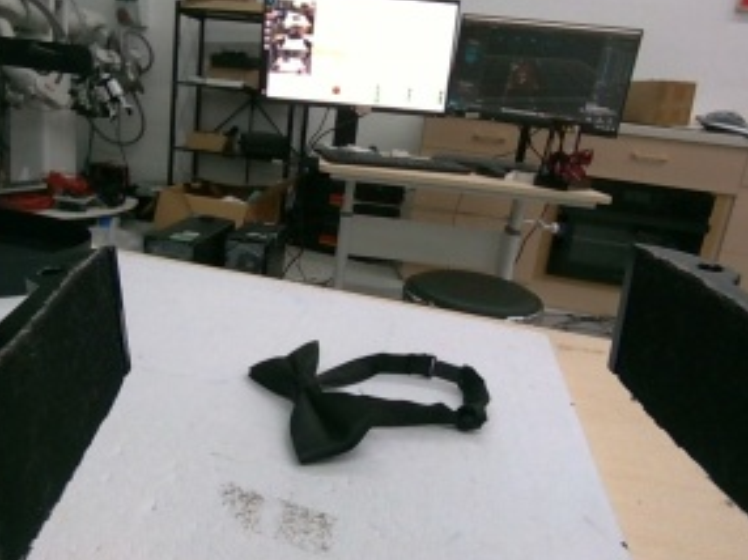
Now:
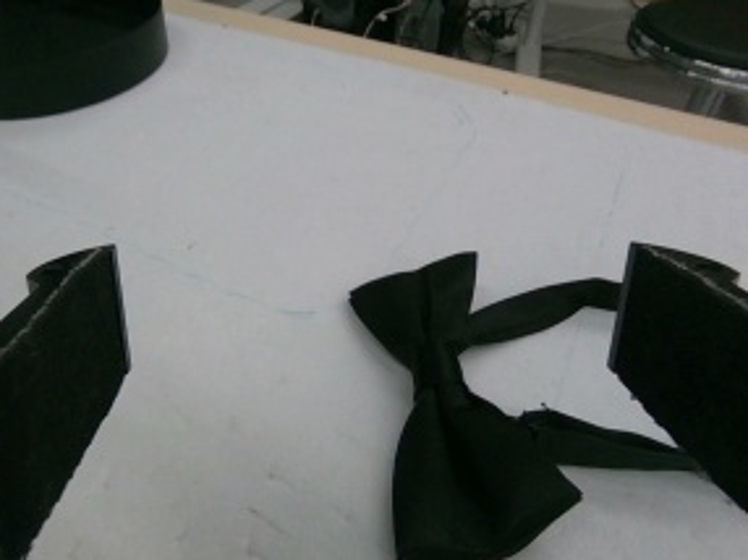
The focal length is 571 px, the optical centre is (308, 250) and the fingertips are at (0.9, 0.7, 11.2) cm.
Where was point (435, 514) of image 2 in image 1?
[314, 436]
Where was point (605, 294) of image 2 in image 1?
[389, 364]
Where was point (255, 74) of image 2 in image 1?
[158, 279]
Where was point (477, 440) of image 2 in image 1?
[329, 402]
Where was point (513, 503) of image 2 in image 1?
[350, 421]
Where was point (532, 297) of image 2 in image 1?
[349, 365]
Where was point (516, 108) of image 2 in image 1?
[329, 296]
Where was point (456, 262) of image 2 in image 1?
[308, 347]
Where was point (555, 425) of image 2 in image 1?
[367, 401]
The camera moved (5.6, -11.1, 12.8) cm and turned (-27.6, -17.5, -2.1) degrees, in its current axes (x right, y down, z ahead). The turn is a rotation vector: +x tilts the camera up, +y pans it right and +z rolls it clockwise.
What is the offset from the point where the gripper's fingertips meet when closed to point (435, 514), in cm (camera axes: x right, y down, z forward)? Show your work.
Same point in image 1: (314, 436)
Lens distortion: small
Without the rotation = (314, 436) rotated by (27.6, 17.5, 2.1) degrees = (493, 157)
Shift in y = 157 − 514 = -357 px
Pixels from centre = 157 − 250 = -93 px
Depth = (focal length × move down − pixels from centre × move ahead) ÷ shift = (571 × (-11.1) − (-93) × 12.8) ÷ (-357) = (-6338.1 − (-1190.4)) ÷ (-357) = -5147.7 ÷ (-357) = 14.4 cm
Right of the camera = (x − centre x) × depth ÷ focal length = (435 − 308) × 14.4 ÷ 571 = 3.2 cm
Down from the camera = (y − centre y) × depth ÷ focal length = (514 − 250) × 14.4 ÷ 571 = 6.7 cm
From the fingertips = (right, down, depth) − fingertips = (3.2, 6.7, 14.4) − (0.9, 0.7, 11.2) = (2.3, 6.0, 3.2) cm
Between the fingers? no
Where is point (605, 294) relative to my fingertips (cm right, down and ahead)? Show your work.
Same point in image 1: (389, 364)
Lens distortion: small
Without the rotation = (389, 364) rotated by (27.6, 17.5, 2.1) degrees = (589, 85)
Shift in y = 85 − 294 = -209 px
Pixels from centre = 85 − 250 = -165 px
Depth = (focal length × move down − pixels from centre × move ahead) ÷ shift = (571 × (-11.1) − (-165) × 12.8) ÷ (-209) = (-6338.1 − (-2112)) ÷ (-209) = -4226.1 ÷ (-209) = 20.2 cm
Right of the camera = (x − centre x) × depth ÷ focal length = (605 − 308) × 20.2 ÷ 571 = 10.5 cm
Down from the camera = (y − centre y) × depth ÷ focal length = (294 − 250) × 20.2 ÷ 571 = 1.6 cm
From the fingertips = (right, down, depth) − fingertips = (10.5, 1.6, 20.2) − (0.9, 0.7, 11.2) = (9.6, 0.9, 9.0) cm
Between the fingers? no
